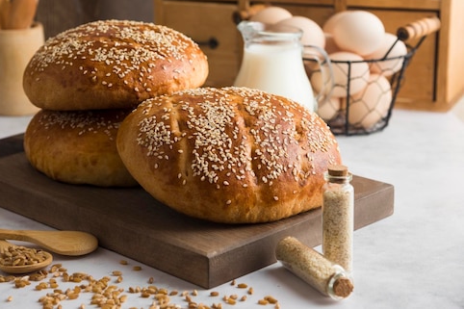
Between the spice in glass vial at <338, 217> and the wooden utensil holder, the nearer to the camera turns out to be the spice in glass vial.
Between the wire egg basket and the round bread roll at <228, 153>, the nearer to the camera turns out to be the round bread roll.
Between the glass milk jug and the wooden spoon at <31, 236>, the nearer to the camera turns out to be the wooden spoon.
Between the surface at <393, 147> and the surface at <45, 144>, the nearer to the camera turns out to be the surface at <45, 144>.
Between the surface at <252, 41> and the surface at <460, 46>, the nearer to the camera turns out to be the surface at <252, 41>.
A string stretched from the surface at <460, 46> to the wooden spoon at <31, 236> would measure 0.7 meters.
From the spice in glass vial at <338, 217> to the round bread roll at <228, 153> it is 0.1 meters.
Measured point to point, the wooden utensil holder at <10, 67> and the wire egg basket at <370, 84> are 0.4 meters apart.
